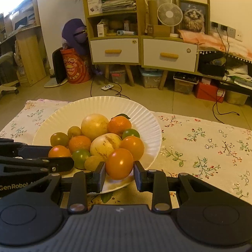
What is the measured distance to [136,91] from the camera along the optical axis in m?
1.049

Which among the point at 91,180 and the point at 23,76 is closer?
the point at 91,180

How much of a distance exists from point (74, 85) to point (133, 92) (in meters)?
0.564

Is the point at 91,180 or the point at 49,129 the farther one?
the point at 49,129

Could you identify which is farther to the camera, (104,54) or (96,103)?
(104,54)

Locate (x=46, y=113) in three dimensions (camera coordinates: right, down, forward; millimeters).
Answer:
(-206, -36, 334)

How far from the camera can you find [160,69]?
3.035 feet

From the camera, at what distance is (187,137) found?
25.0cm

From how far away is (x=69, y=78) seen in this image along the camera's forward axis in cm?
122.4

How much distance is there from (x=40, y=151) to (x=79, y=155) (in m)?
0.056

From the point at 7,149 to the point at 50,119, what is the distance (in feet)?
0.411

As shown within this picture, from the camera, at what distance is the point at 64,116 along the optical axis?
266 mm

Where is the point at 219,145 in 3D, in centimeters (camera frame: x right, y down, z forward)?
(17.8, 3.5, 23.0)

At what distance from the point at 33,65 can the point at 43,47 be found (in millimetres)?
263

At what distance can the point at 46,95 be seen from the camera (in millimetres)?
1139

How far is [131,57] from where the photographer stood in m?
0.924

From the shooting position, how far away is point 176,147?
0.234 meters

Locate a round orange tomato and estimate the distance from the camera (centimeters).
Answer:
[119,164], 12.9 centimeters
